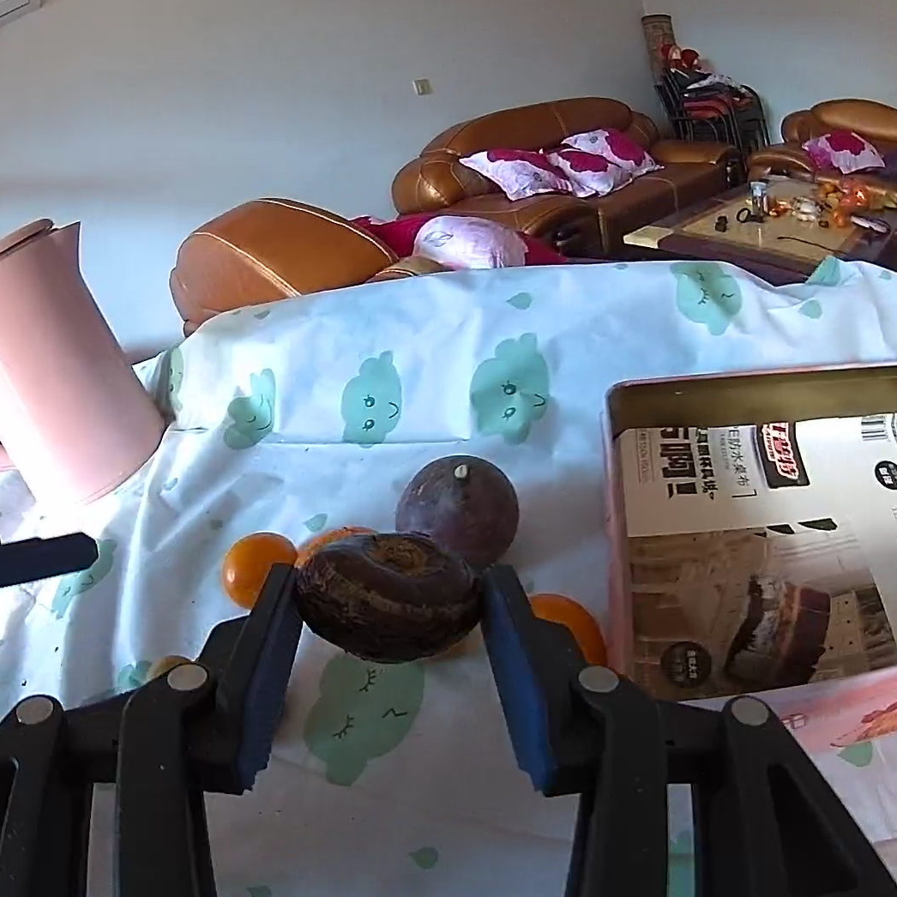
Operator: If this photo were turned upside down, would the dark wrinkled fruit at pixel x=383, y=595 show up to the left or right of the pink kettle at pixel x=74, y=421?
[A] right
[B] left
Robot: B
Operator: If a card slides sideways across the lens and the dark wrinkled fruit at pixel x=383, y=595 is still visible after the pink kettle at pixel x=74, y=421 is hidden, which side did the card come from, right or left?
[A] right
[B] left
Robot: B
